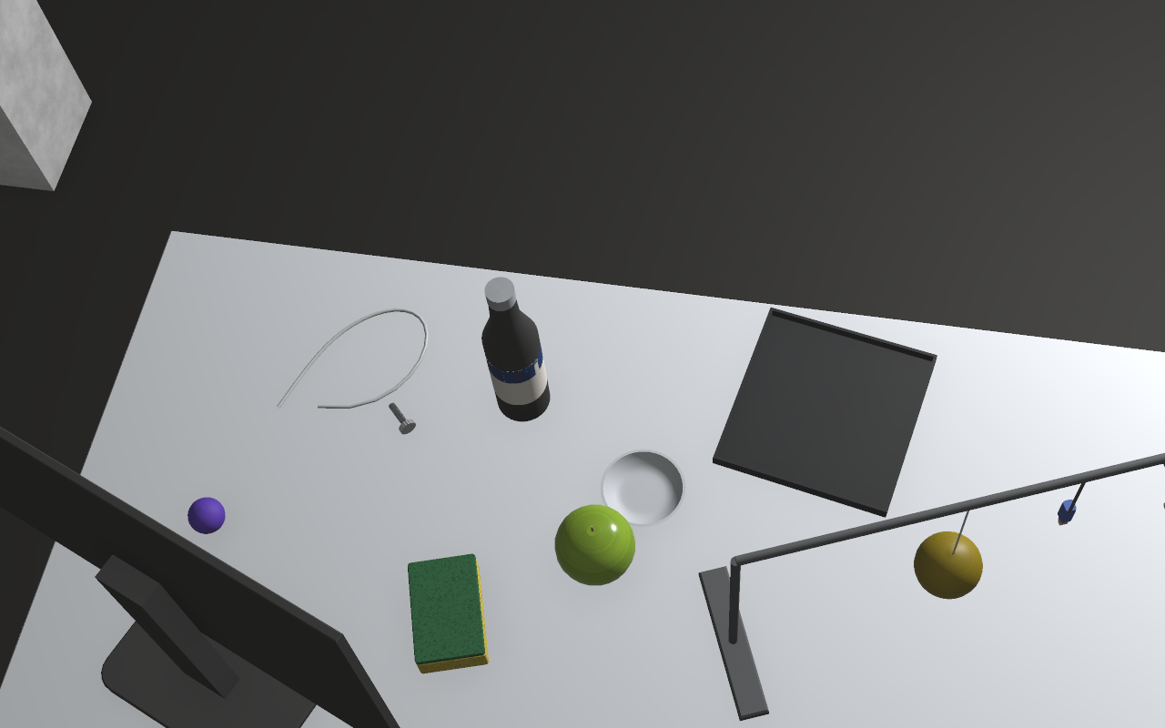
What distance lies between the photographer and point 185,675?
1.621m

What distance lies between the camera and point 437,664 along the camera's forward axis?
1593mm

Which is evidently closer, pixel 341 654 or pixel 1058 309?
pixel 341 654

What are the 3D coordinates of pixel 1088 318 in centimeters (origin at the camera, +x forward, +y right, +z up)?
(279.0, 90.1, 8.0)

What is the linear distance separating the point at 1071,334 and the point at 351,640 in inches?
64.08

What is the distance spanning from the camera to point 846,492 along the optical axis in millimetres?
1674

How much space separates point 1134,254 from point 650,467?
1509mm

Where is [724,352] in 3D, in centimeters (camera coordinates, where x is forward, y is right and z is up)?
(177.2, 16.1, 1.3)

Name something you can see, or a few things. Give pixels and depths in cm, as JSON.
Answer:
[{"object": "bolt", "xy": [404, 422], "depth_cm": 173.7}, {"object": "tray", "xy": [825, 411], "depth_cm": 172.3}]

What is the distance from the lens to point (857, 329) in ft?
5.821

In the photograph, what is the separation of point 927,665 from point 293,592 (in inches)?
26.18

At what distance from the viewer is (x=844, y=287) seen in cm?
285.9

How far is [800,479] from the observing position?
168.6 cm

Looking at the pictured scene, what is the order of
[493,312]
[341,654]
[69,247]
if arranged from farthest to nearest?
[69,247] → [493,312] → [341,654]

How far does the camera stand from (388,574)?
1670mm

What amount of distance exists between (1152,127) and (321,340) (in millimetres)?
1861

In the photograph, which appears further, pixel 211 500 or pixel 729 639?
pixel 211 500

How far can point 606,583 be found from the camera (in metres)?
1.619
